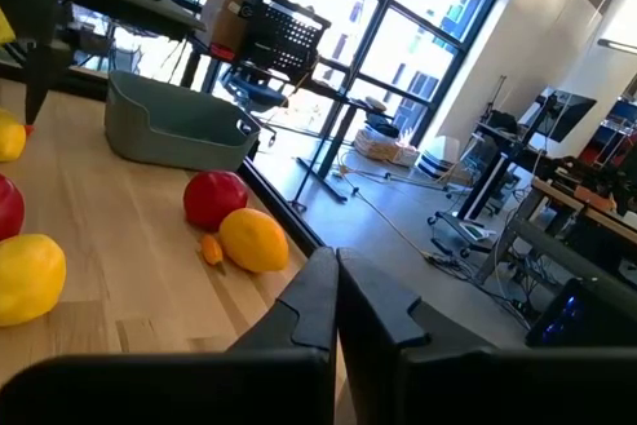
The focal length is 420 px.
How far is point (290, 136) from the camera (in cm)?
443.5
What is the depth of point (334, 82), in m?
4.49
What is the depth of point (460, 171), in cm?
557.3
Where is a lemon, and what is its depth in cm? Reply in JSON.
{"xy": [17, 271], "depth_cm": 24.3}
